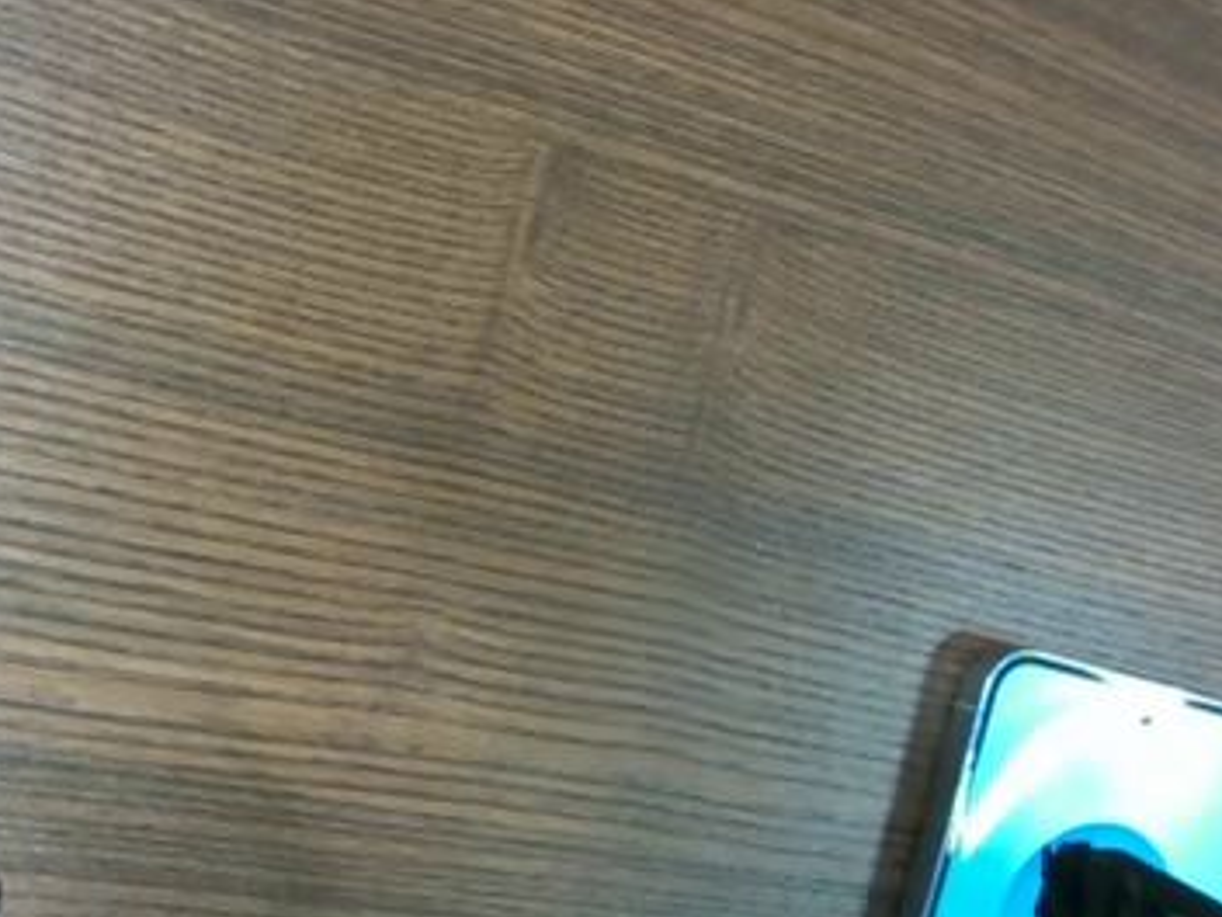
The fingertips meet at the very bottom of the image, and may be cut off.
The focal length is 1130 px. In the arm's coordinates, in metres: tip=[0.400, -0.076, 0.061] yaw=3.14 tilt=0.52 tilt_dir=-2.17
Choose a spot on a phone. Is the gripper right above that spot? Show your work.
Phone: at (1116, 762)
Going straight down, the gripper lands at: (376, 709)
Gap right in the image ≈ 0.131 m
Gap up in the image ≈ -0.016 m
Image right, in the arm's axes = (cos(yaw), sin(yaw)) = (cos(3.14), sin(3.14)) = (-1.000, 0.002)
Image up, in the arm's axes = (-sin(yaw), cos(yaw)) = (-0.002, -1.000)
Move = gap right × image right + gap up × image up = 0.131 × (-1.000, 0.002) + (-0.016) × (-0.002, -1.000) = (-0.131, 0.016) m
Target = tip + move = (0.400, -0.076) + (-0.131, 0.016) = (0.269, -0.060) m
Length of the move = √((-0.131)² + 0.016²) = 0.132 m
Lined up (within 0.02 m)? 0.132 ≥ 0.02, so no
